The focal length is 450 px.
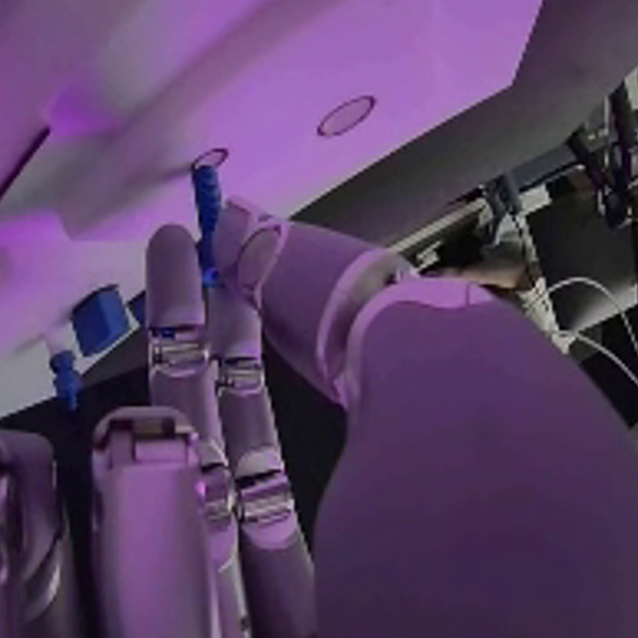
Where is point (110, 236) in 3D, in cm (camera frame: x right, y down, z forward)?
(-6.7, -2.3, 13.5)

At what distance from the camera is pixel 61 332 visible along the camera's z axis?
18.7 cm

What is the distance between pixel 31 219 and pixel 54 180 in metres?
0.01

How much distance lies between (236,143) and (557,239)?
4.502ft

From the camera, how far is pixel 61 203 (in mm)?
111

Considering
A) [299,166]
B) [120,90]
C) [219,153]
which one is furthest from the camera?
[299,166]

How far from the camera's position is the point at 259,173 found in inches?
6.24

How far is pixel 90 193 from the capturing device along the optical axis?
4.39 inches

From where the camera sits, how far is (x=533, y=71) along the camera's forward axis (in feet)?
0.76

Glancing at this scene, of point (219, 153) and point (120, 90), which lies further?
point (219, 153)

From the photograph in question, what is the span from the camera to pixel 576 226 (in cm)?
122.2

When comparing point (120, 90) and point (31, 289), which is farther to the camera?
point (31, 289)

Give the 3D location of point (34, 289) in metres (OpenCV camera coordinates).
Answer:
(-0.099, -0.011, 0.138)

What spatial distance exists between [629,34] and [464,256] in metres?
1.69

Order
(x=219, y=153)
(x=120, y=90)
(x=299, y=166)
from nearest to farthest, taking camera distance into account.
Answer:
1. (x=120, y=90)
2. (x=219, y=153)
3. (x=299, y=166)

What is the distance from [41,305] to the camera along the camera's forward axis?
5.97 inches

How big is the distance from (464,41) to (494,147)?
0.833ft

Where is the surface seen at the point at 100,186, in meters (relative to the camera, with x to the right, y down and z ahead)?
(-0.058, -0.030, 0.111)

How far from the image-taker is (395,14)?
10.6cm

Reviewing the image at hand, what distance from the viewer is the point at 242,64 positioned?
9.7 cm

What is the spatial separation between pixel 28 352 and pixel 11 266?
101mm
